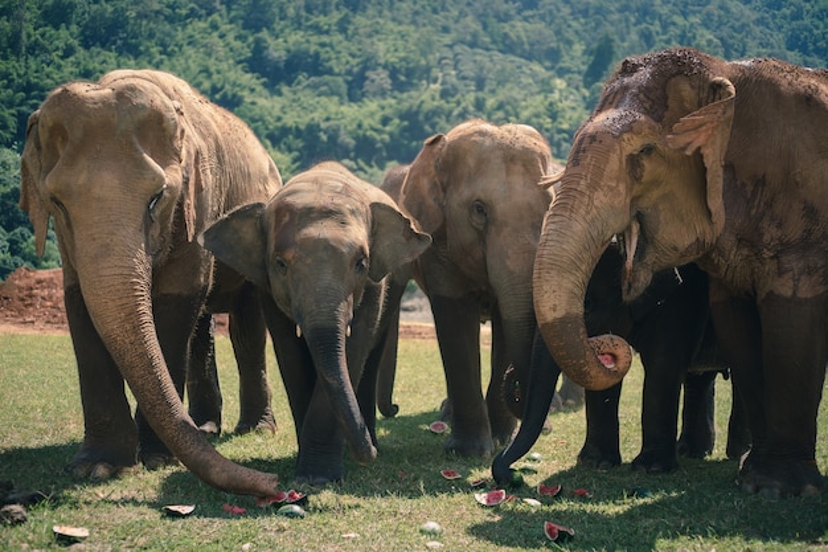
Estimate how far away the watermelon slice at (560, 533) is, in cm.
644.5
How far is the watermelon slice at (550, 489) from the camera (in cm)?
774.4
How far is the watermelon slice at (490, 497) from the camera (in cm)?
747.1
